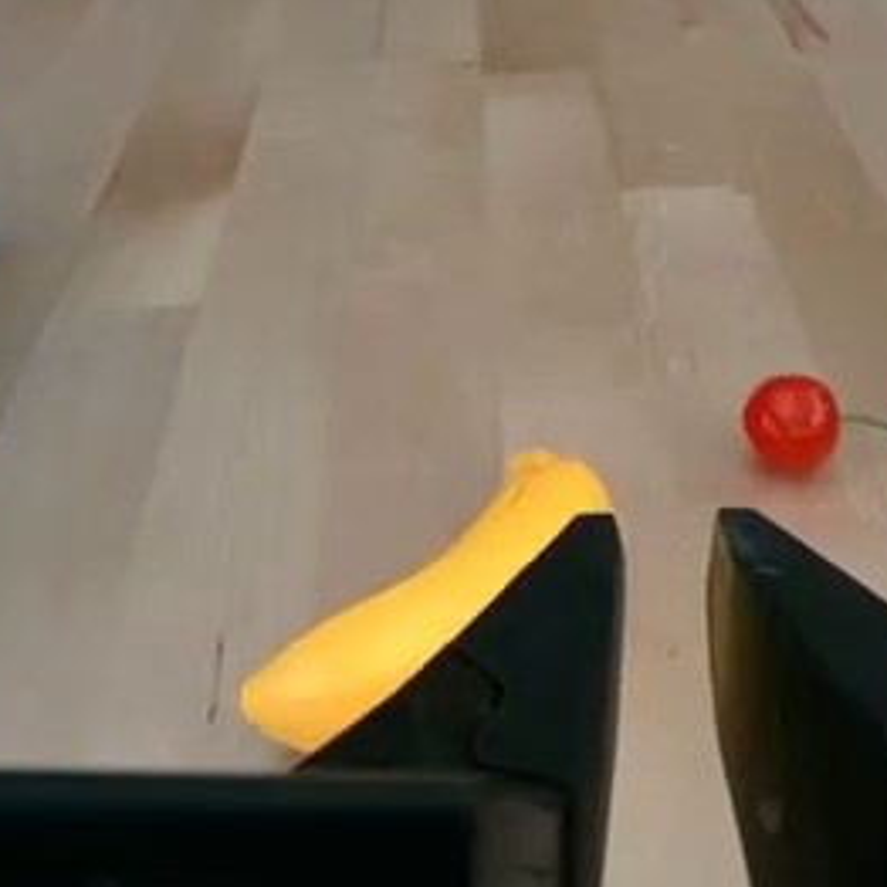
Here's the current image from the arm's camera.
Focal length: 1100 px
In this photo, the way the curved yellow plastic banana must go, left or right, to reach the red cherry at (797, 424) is right.
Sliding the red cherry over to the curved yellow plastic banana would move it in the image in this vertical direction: down.
